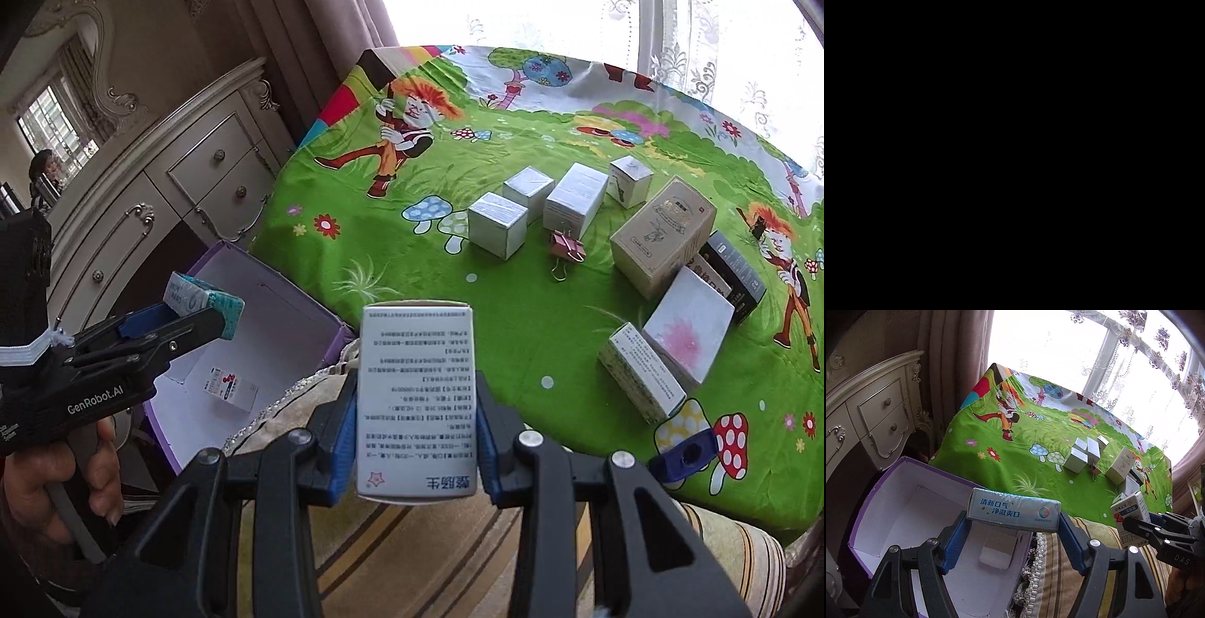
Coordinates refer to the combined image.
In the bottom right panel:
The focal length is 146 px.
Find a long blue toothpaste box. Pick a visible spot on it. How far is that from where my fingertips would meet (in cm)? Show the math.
Where the fingertips would meet: pixel (1012, 511), depth: about 13.1 cm
Long blue toothpaste box: pixel (1013, 511), depth: about 10.4 cm
Forward = object depth - fingertip depth = 10.4 - 13.1 = -2.7 cm
Right of the fingertips: about 0.1 cm
Down from the fingertips: about -0.7 cm
Total distance = sqrt(forward^2 + right^2 + down^2) = sqrt((-2.7)^2 + 0.1^2 + (-0.7)^2) = 2.8 cm
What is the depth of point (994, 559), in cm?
25.5
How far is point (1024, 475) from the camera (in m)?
0.290
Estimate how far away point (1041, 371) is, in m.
0.610
